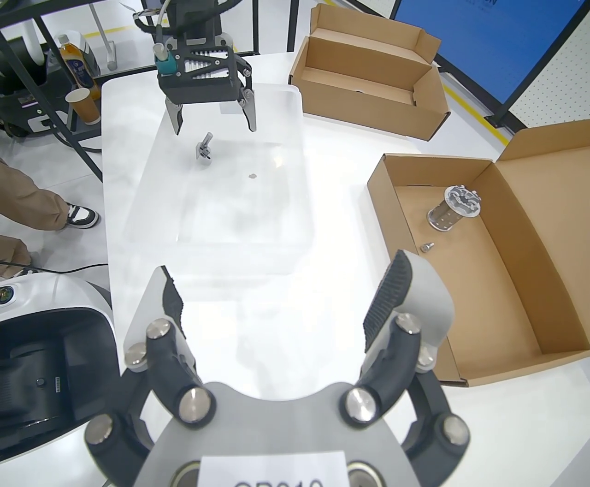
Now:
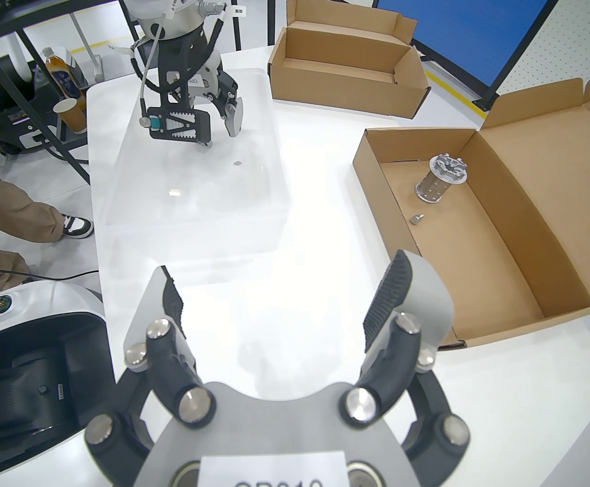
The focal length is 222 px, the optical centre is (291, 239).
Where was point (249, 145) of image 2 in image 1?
[266, 159]
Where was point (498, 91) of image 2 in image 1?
[511, 109]
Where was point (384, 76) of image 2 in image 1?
[403, 94]
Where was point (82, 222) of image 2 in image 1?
[86, 212]
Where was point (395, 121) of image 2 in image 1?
[412, 142]
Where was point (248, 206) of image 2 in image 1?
[262, 222]
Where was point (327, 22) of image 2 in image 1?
[348, 32]
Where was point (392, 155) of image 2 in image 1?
[406, 179]
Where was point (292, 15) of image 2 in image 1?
[315, 23]
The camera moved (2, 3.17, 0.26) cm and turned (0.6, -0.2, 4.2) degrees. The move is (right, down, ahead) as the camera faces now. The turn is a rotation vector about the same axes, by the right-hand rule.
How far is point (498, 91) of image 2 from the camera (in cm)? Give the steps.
Same point in image 1: (511, 109)
Lens distortion: too large to triangulate
Estimated depth ≈ 136.2 cm
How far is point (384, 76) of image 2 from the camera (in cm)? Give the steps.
Same point in image 1: (403, 94)
Lens distortion: too large to triangulate
Estimated depth ≈ 55.8 cm
